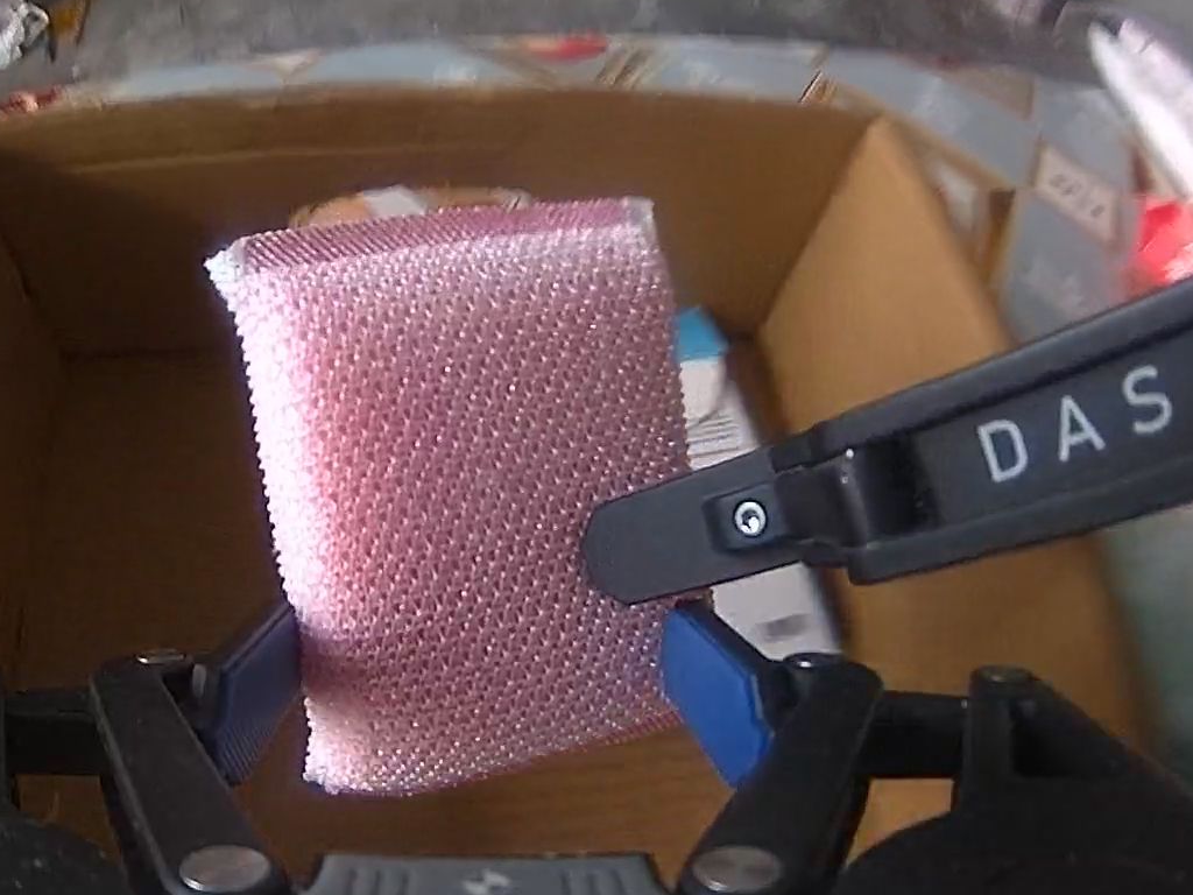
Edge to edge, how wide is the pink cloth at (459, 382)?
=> 7.4 centimetres.
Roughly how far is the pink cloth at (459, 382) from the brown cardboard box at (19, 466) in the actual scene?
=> 18.7 centimetres.
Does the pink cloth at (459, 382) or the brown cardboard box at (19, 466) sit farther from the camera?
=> The brown cardboard box.
